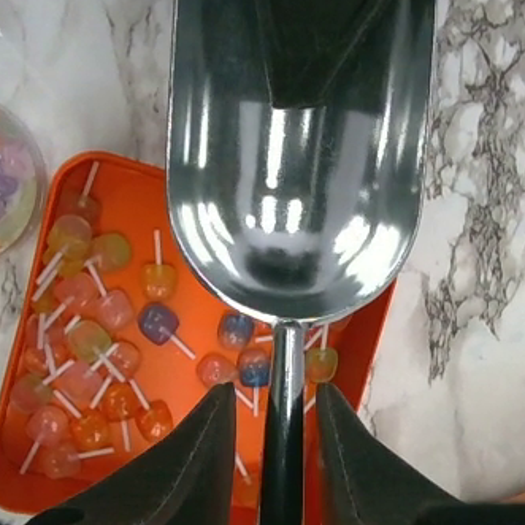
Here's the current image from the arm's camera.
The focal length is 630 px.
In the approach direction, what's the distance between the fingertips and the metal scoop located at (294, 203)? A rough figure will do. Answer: roughly 4 centimetres
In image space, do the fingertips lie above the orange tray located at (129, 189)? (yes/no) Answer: no
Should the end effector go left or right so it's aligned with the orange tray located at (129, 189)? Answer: left
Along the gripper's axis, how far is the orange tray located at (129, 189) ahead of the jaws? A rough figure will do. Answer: roughly 20 centimetres
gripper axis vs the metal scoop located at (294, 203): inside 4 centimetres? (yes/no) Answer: yes
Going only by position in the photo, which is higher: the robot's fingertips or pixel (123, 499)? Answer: the robot's fingertips
